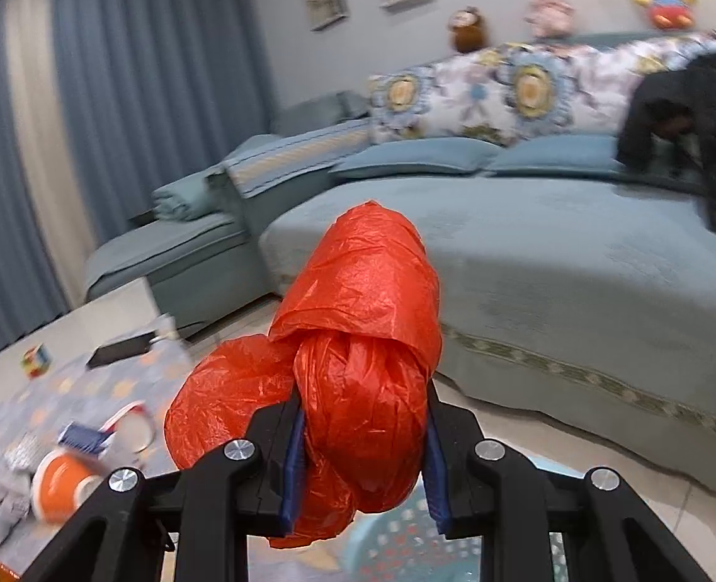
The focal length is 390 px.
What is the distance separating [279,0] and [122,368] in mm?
2516

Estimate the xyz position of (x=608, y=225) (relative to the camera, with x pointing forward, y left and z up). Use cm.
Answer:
(58.8, -45.1, 11.6)

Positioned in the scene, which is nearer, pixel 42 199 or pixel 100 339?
pixel 100 339

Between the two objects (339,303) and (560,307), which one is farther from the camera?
(560,307)

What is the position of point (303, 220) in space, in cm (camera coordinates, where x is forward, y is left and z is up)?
(119.4, 17.1, 22.1)

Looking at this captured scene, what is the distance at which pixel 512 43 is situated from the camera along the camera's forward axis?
1.04 meters

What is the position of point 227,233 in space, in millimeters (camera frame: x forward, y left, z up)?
(1485, 525, 227)

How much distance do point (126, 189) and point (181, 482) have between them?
253.2 centimetres

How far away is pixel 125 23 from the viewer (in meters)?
1.73

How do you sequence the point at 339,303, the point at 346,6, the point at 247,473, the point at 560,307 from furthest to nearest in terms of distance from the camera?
1. the point at 346,6
2. the point at 560,307
3. the point at 339,303
4. the point at 247,473

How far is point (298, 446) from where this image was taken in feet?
0.28

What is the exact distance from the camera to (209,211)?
1.64 m

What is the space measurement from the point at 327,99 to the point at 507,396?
1837 millimetres

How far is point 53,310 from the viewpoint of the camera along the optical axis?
6.101 feet

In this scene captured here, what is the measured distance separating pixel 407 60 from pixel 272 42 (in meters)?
1.27

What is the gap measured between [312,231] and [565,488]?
1.09 metres

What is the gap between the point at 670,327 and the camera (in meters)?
0.44

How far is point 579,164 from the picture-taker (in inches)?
30.88

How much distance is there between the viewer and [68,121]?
171.5 cm

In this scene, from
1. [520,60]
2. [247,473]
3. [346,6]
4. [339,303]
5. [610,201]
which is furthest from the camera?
[346,6]

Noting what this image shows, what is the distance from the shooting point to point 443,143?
46.50 inches

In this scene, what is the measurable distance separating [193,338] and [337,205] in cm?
85.3
